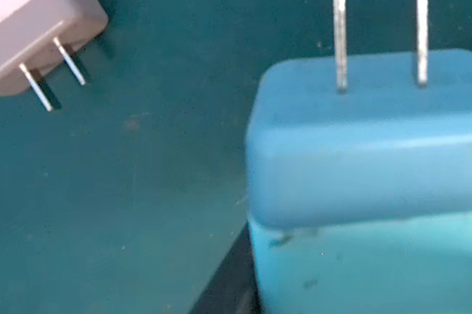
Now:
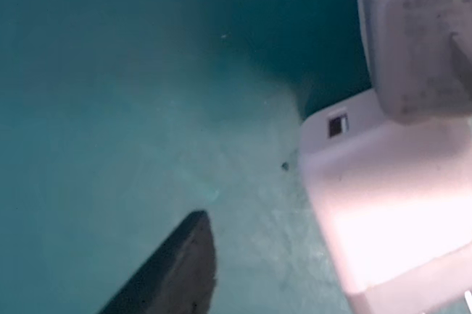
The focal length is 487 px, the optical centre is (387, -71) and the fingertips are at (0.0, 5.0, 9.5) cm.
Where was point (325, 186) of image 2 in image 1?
out of view
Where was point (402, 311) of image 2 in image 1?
out of view
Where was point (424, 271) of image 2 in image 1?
[3, 28]
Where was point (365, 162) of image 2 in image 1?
out of view
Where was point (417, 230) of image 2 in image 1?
out of view
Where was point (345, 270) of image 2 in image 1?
out of view
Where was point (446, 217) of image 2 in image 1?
out of view
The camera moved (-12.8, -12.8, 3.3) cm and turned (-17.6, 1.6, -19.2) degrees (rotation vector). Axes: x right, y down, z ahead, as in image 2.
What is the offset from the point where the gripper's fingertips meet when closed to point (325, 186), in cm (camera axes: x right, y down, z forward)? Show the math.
Match in image 1: out of view, so can't triangulate
Depth ≈ 10.6 cm
Right of the camera ≈ -1.3 cm
Down from the camera ≈ 5.2 cm
Offset = (right, down, depth) − fingertips = (-1.3, 5.2, 10.6) − (0.0, 5.0, 9.5) = (-1.3, 0.2, 1.1) cm
Between the fingers? maybe
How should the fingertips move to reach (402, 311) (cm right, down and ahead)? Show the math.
Match in image 1: out of view, so can't triangulate
Depth ≈ 11.0 cm
Right of the camera ≈ 0.4 cm
Down from the camera ≈ 8.1 cm
Offset = (right, down, depth) − fingertips = (0.4, 8.1, 11.0) − (0.0, 5.0, 9.5) = (0.4, 3.1, 1.5) cm
Between the fingers? no
